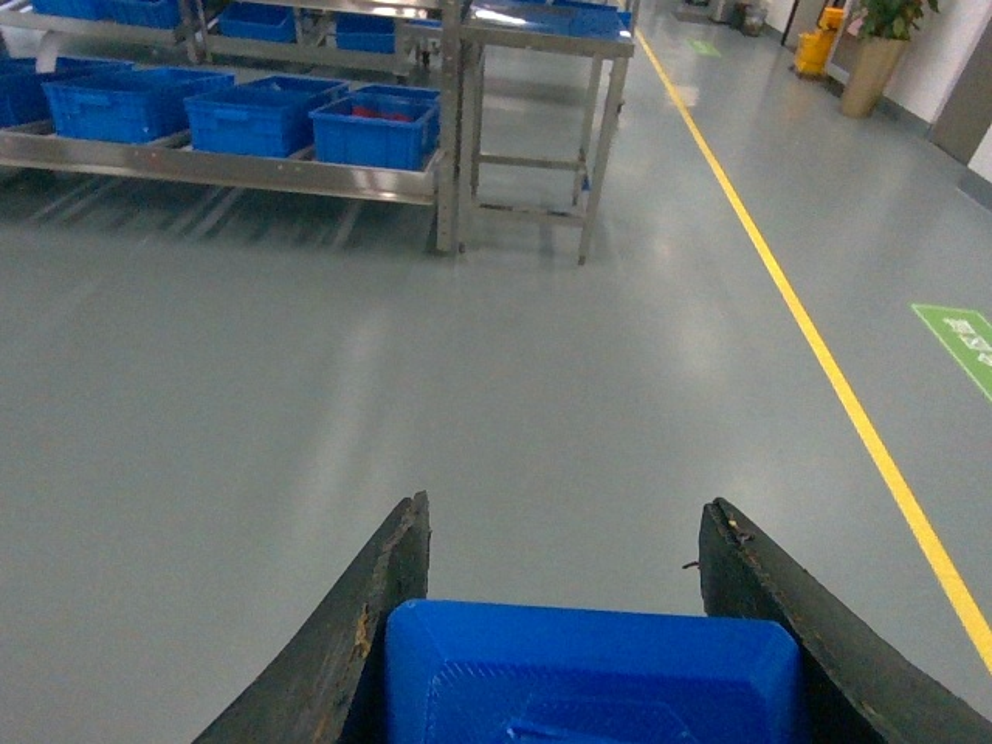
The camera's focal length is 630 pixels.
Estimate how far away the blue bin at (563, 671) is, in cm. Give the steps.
Actual size ≈ 4.3 cm
Edge pixels: (386, 671), (800, 671)
Size in pixels = 800 − 386 = 414 px
Depth = focal length × actual size ÷ size in pixels = 630 × 4.3 ÷ 414 = 6.5 cm
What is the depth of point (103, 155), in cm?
201.1
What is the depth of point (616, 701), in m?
0.06
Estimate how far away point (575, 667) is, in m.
0.06
